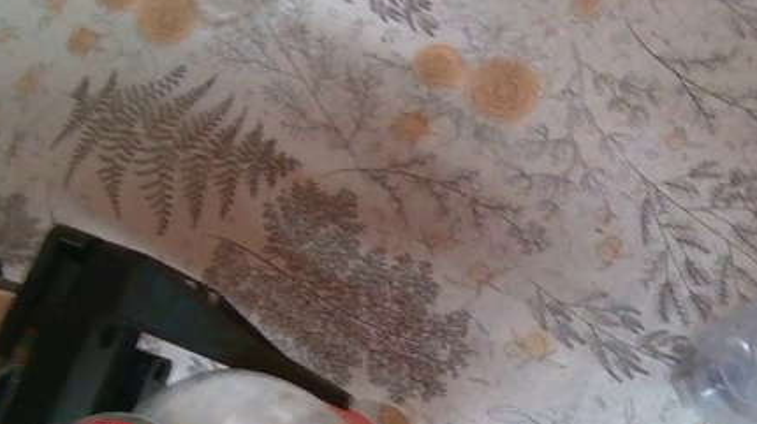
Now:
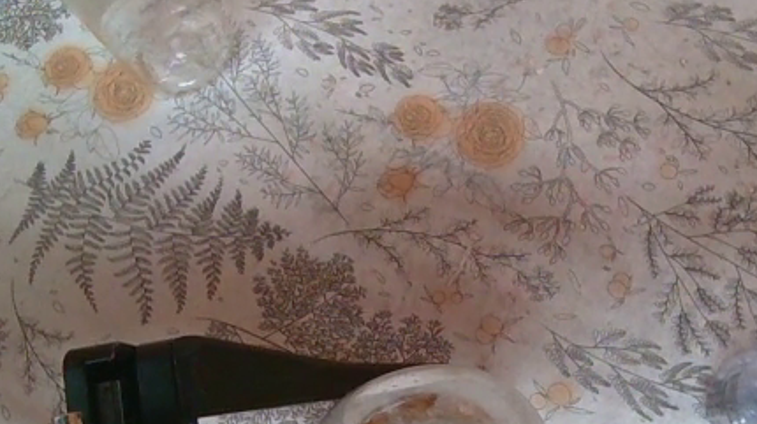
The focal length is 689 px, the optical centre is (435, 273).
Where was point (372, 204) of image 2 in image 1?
[382, 146]
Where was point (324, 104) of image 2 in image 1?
[350, 46]
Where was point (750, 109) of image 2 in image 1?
out of view
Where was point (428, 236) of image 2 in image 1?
[431, 181]
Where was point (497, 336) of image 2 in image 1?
[483, 283]
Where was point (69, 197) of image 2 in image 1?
[107, 112]
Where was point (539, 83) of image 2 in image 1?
[559, 43]
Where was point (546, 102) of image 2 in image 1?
[563, 63]
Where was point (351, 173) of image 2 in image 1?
[366, 114]
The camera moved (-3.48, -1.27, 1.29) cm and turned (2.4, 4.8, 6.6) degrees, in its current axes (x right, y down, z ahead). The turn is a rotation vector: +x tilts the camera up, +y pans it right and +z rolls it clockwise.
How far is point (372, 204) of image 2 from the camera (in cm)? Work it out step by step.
In image 1: (382, 146)
Lens distortion: small
With the camera's turn undone = (382, 146) rotated by (-2.4, -4.8, -6.6) degrees = (311, 185)
Shift in x = 311 − 372 = -61 px
Pixels from centre = 311 − 435 = -124 px
Depth = (focal length × move right − pixels from centre × move ahead) ÷ shift = (689 × (-3.48) − (-124) × 1.29) ÷ (-61) = (-2397.72 − (-159.96)) ÷ (-61) = -2237.76 ÷ (-61) = 36.7 cm
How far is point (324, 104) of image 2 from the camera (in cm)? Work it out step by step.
In image 1: (350, 46)
Lens distortion: small
With the camera's turn undone = (350, 46) rotated by (-2.4, -4.8, -6.6) degrees = (268, 89)
Shift in x = 268 − 324 = -56 px
Pixels from centre = 268 − 435 = -167 px
Depth = (focal length × move right − pixels from centre × move ahead) ÷ shift = (689 × (-3.48) − (-167) × 1.29) ÷ (-56) = (-2397.72 − (-215.43)) ÷ (-56) = -2182.29 ÷ (-56) = 39.0 cm
